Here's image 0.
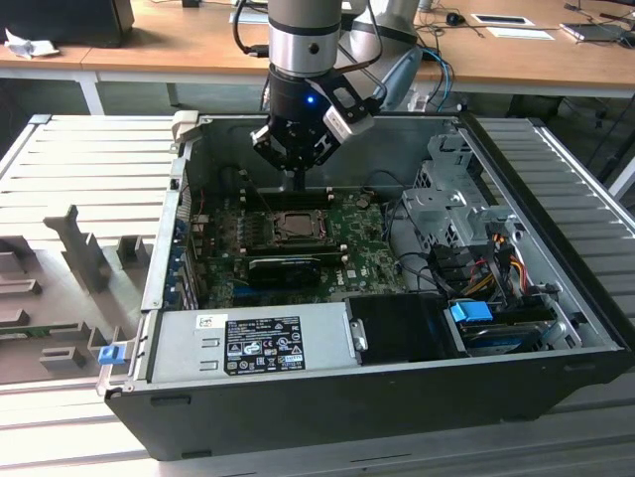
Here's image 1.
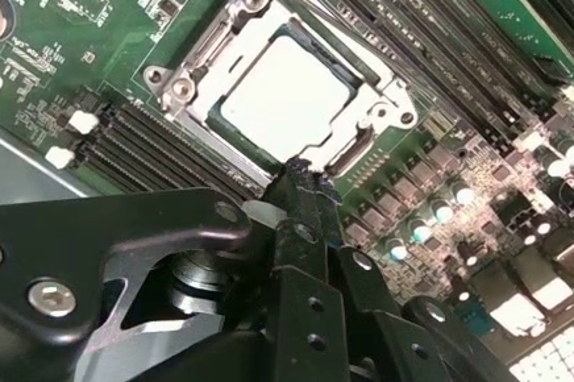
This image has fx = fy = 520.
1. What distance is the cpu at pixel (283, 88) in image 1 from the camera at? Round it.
8 in.
